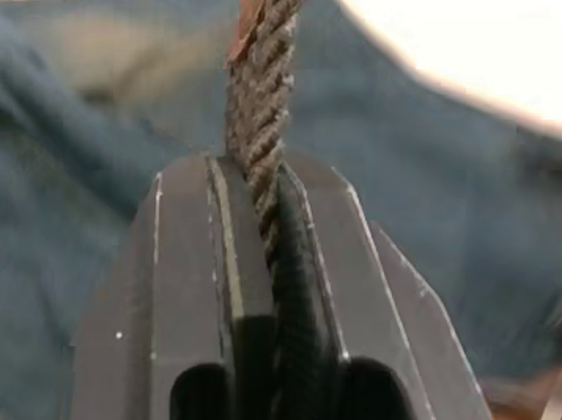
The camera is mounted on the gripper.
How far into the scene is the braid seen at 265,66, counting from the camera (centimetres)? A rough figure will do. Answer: 8 cm
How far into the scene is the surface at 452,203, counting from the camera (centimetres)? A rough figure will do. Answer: 28 cm
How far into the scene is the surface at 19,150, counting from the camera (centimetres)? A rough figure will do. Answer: 26 cm
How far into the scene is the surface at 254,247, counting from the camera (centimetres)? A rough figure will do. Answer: 7 cm
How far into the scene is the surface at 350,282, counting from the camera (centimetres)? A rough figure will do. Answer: 7 cm
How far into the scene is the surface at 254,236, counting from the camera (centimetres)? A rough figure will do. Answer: 7 cm
